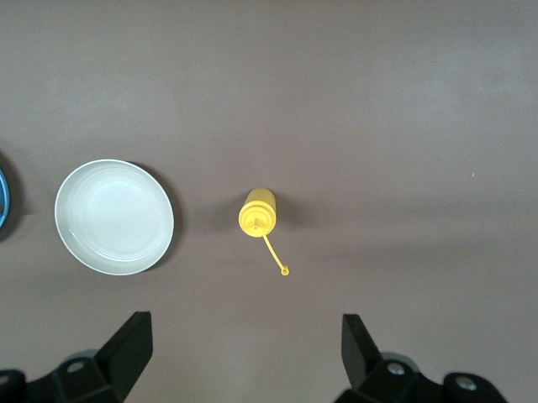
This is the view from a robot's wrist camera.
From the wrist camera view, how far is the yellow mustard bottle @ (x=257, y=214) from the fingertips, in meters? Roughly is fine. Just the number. 0.24
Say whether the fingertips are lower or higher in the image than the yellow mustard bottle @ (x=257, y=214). lower
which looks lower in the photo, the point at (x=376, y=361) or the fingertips the point at (x=376, y=361)
